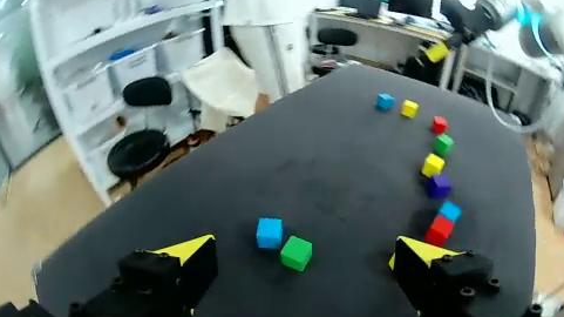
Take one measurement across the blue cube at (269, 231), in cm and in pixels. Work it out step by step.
Physical size: about 4.0 cm
Edges: (269, 218), (269, 248)
Size in the image = 248 - 218 = 30 px
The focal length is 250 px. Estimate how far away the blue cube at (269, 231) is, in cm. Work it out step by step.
Distance = focal length * physical size / size in the image = 250 * 4.0 / 30 = 33.3 cm
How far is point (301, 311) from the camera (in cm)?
24.5
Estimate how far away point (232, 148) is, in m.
0.494
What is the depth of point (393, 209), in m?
0.369
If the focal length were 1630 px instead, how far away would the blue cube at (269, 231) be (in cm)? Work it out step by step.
Distance = focal length * physical size / size in the image = 1630 * 4.0 / 30 = 217.3 cm
